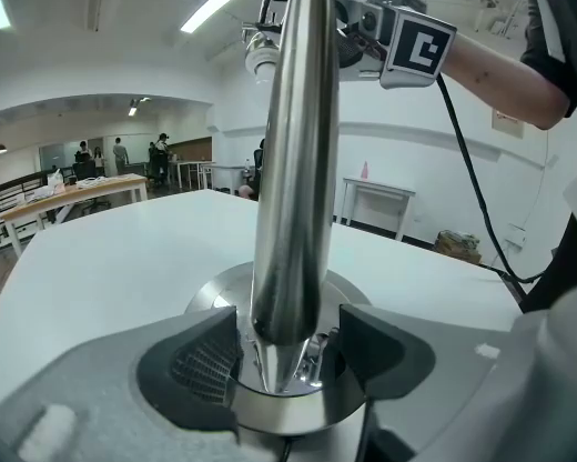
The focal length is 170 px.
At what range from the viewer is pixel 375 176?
2059 mm

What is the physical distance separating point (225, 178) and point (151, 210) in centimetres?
371.7

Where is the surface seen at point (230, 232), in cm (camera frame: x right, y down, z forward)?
(-11.2, 0.4, 31.0)

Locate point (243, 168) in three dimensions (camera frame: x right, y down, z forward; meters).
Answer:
(-0.664, -0.928, 2.328)

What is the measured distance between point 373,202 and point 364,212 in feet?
0.67

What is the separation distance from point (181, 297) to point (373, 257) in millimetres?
278

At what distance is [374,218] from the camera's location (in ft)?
7.63

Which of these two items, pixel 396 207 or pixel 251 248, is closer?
pixel 251 248

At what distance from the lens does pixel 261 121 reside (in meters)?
2.74

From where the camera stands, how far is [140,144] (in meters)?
3.90

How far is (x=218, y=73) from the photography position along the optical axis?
2.79m

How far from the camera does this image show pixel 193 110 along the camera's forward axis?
373.5 centimetres

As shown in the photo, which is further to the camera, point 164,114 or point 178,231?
point 164,114

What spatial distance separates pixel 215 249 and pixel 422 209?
2455 mm

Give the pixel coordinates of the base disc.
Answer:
(273,407)

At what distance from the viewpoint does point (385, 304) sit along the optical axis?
0.17m

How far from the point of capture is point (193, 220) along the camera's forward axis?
13.71 inches

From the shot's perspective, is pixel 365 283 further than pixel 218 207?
No
